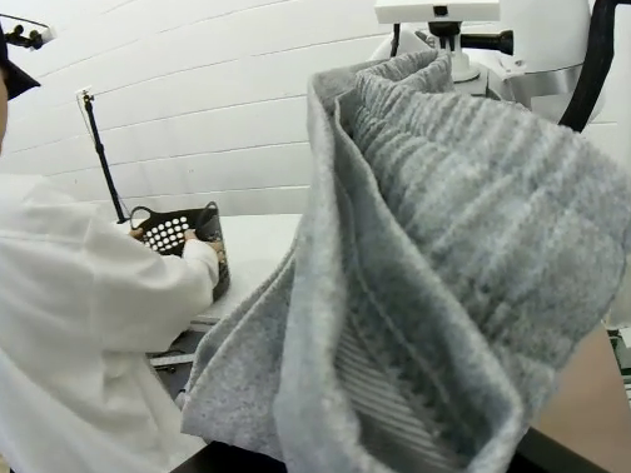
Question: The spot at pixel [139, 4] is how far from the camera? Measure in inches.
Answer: 68.0 inches

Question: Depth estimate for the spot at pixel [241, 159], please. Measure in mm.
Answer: 1911 millimeters

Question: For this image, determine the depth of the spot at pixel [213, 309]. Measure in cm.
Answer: 109.3 centimeters

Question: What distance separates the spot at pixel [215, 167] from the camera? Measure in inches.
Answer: 77.4 inches

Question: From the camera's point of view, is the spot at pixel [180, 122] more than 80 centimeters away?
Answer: yes

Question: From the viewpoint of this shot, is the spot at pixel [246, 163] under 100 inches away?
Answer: yes

